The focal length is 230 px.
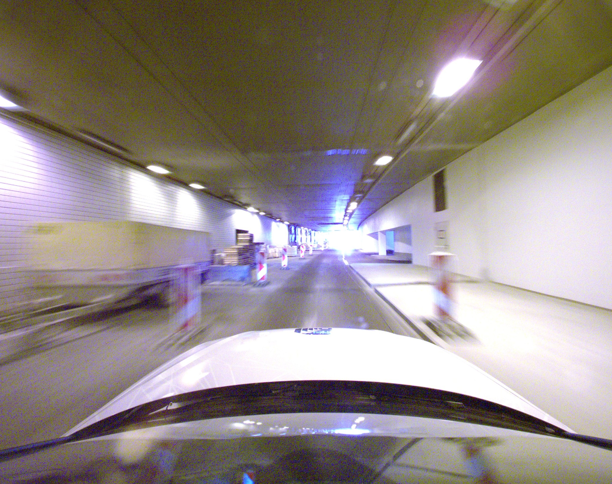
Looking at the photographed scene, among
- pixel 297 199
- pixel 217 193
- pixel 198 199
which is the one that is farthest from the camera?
pixel 297 199

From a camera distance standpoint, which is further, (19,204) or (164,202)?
(164,202)

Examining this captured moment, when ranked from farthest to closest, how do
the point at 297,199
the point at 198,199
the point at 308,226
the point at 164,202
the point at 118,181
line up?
the point at 308,226 → the point at 297,199 → the point at 198,199 → the point at 164,202 → the point at 118,181

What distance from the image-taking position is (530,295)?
5.21 meters

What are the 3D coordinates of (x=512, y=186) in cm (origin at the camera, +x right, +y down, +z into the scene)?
(532, -140, 603)

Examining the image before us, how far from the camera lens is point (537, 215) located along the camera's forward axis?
540cm

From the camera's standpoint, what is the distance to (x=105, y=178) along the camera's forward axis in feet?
23.6

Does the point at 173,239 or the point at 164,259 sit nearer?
the point at 164,259

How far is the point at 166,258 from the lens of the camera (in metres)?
5.11

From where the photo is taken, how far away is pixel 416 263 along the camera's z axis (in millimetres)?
12532

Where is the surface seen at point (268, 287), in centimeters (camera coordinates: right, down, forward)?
(-143, 156, 779)

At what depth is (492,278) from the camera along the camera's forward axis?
6831mm

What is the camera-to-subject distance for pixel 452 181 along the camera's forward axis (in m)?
8.81

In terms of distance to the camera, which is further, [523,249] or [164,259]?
[523,249]

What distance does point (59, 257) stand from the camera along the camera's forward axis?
4.29 metres

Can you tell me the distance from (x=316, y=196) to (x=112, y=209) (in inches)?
399

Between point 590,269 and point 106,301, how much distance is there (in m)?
10.2

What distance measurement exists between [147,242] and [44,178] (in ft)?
12.2

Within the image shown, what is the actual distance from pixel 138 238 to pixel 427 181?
443 inches

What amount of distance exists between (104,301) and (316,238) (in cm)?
6022

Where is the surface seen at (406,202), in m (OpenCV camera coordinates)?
(5.79, -2.28, 13.82)

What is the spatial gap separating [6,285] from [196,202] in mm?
7951

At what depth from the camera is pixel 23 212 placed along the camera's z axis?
16.9ft
